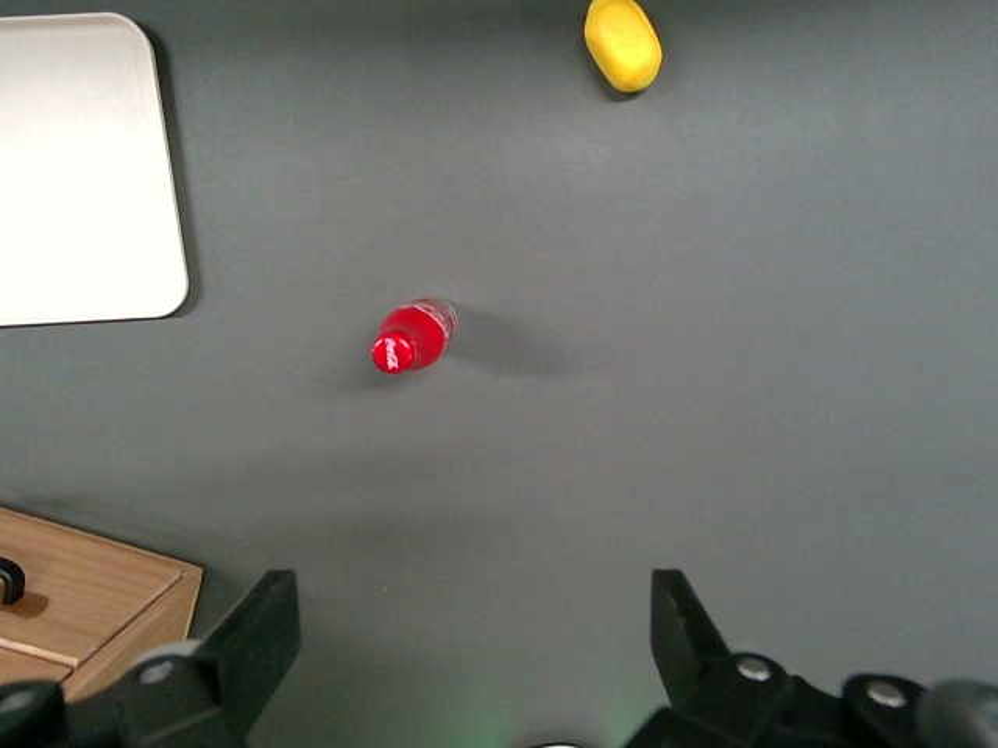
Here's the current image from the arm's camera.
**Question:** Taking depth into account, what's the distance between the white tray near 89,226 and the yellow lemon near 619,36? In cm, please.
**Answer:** 51.7 centimetres.

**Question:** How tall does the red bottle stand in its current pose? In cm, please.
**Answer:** 18.9 centimetres.

